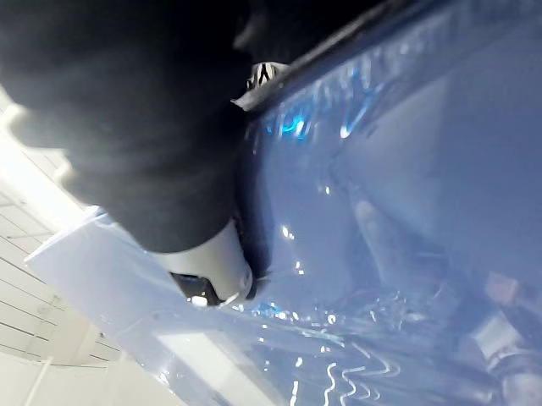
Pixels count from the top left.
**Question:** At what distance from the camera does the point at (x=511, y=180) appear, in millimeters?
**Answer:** Roughly 61 millimeters.

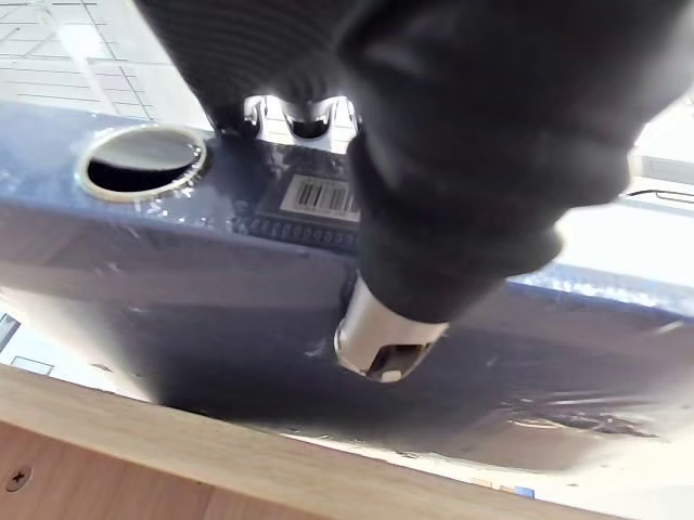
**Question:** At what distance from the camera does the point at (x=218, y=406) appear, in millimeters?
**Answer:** Roughly 204 millimeters.

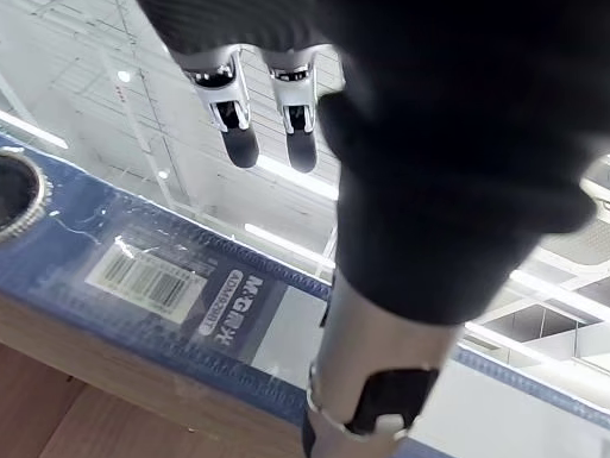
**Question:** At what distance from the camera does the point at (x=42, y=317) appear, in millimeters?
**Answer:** Roughly 95 millimeters.

